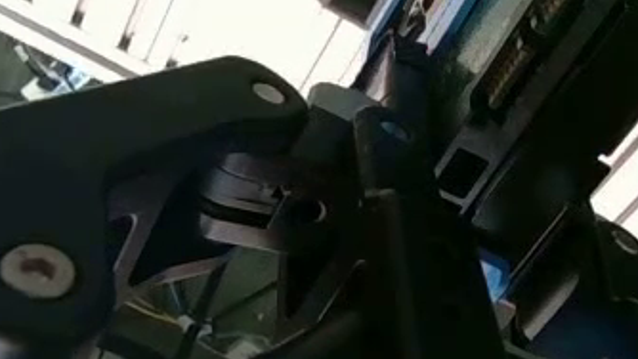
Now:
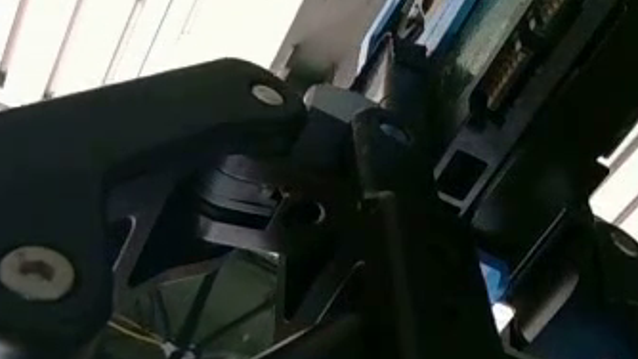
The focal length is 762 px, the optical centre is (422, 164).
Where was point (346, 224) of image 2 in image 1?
on the gripper
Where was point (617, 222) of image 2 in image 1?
out of view
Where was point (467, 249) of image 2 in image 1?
on the gripper
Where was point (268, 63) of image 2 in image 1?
out of view
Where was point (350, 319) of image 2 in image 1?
on the gripper
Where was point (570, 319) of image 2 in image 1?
on the gripper
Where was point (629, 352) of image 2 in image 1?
on the gripper
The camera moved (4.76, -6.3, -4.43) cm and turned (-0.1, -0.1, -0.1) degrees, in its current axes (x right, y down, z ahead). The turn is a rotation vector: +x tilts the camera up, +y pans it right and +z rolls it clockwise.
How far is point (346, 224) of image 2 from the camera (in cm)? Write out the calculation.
Same point in image 1: it moves with the camera, so can't triangulate
Depth ≈ 10.3 cm
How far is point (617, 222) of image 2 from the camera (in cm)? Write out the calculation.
Same point in image 1: out of view, so can't triangulate
Depth ≈ 67.8 cm
